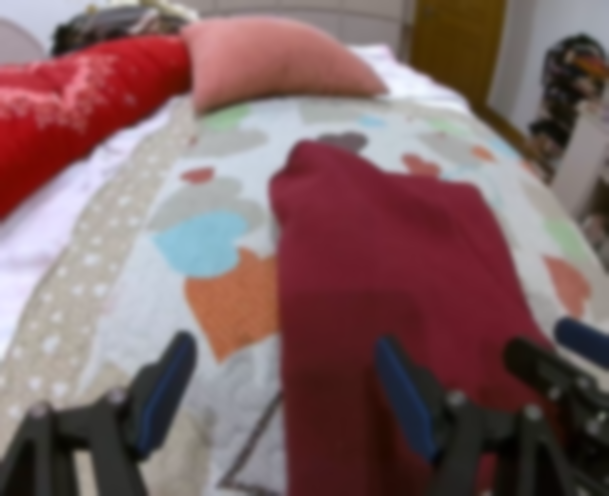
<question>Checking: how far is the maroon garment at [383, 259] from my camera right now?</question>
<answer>~17.3 cm</answer>
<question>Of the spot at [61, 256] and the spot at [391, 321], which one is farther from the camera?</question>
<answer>The spot at [61, 256]</answer>
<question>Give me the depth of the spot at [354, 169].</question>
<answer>~22.0 cm</answer>
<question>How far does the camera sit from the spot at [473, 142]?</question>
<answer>~46.8 cm</answer>
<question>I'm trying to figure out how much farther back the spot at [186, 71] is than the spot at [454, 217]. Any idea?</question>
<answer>~36.3 cm</answer>
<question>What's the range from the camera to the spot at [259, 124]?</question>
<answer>~45.2 cm</answer>
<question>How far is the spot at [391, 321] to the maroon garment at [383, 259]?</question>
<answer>~4.0 cm</answer>
